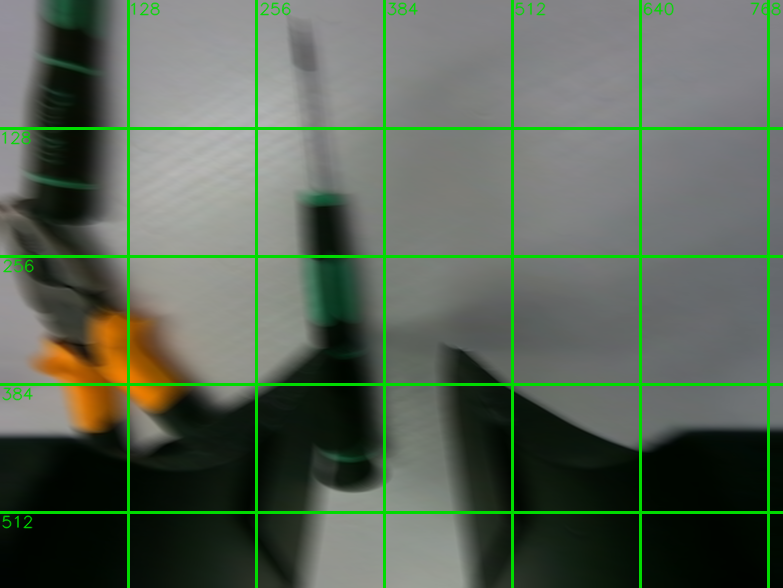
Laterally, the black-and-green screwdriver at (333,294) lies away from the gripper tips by 17 millimetres to the left.
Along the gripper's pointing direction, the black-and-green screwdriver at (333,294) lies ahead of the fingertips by 14 millimetres.
